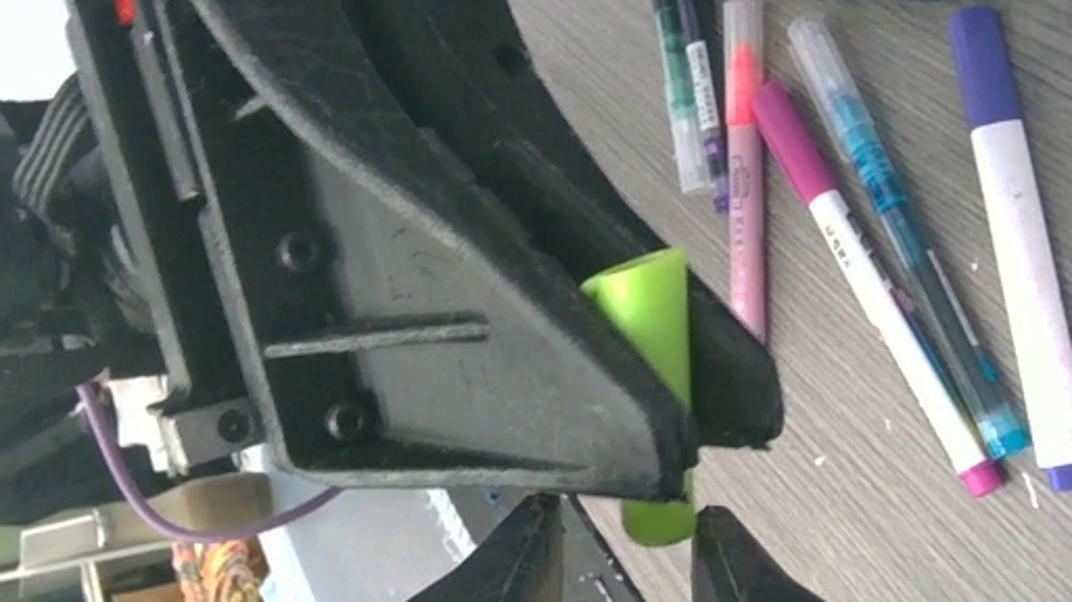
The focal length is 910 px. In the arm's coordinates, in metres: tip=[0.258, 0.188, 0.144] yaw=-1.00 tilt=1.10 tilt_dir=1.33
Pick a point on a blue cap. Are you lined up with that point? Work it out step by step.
Blue cap: pixel (974, 28)
Spot straight below the gripper: (1039, 435)
Gap right in the picture ≈ -0.023 m
Gap up in the picture ≈ 0.099 m
Picture right, in the arm's axes = (cos(yaw), sin(yaw)) = (cos(-1.00), sin(-1.00)) = (0.540, -0.841)
Picture up, in the arm's axes = (-sin(yaw), cos(yaw)) = (0.841, 0.540)
Move = gap right × picture right + gap up × picture up = -0.023 × (0.540, -0.841) + 0.099 × (0.841, 0.540) = (0.071, 0.073) m
New position = tip + move = (0.258, 0.188) + (0.071, 0.073) = (0.329, 0.261) m
Distance to move = √(0.071² + 0.073²) = 0.102 m
Lined up (within 0.02 m)? 0.102 ≥ 0.02, so no
